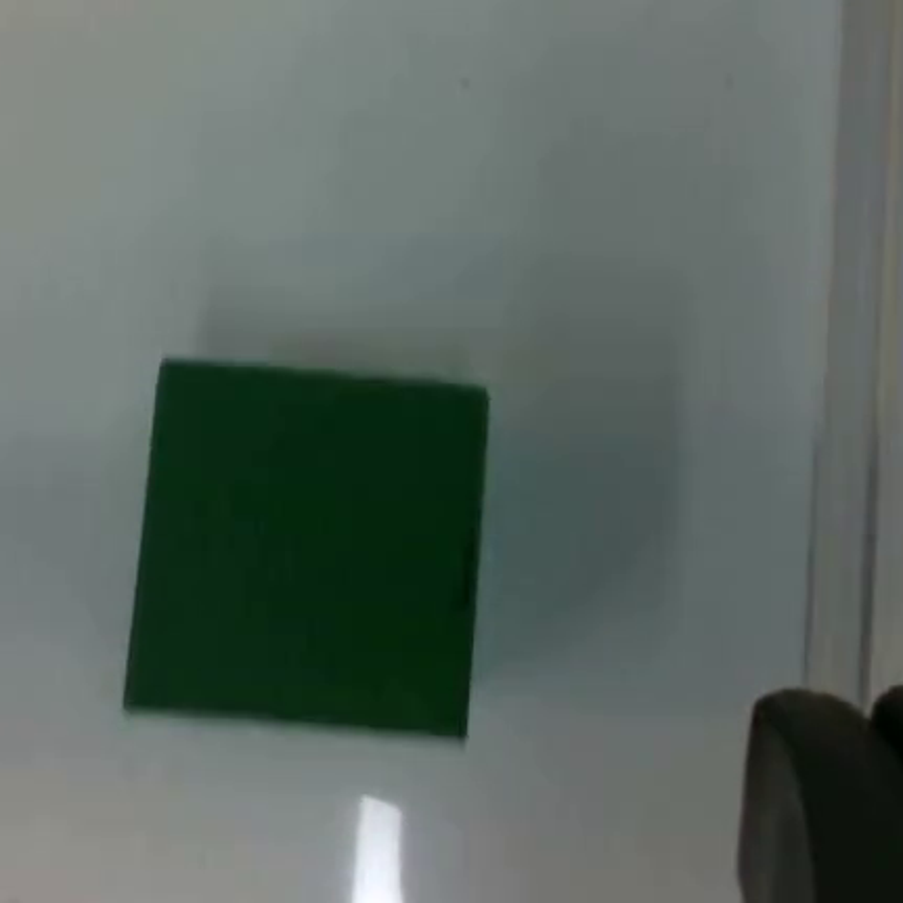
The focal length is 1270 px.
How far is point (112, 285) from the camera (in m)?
0.237
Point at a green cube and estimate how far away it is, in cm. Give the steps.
Pixel: (304, 547)
Endpoints: (294, 722), (326, 371)
Span in pixels = sqrt((326 - 294)**2 + (722 - 371)**2) = 352 px
Actual span ~ 5.0 cm
Depth = focal length * actual span / span in pixels = 1270 * 5.0 / 352 = 18.0 cm
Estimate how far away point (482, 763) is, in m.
0.225
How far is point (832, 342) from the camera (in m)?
0.233
